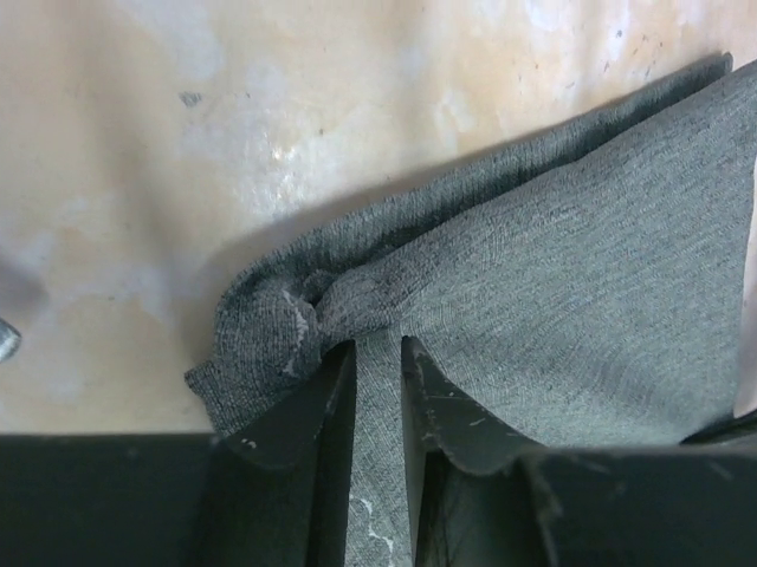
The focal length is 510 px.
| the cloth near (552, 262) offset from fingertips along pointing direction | 4.4 centimeters |
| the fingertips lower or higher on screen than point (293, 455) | higher |
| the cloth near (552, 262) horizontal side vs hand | right |
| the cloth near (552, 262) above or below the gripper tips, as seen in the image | above |
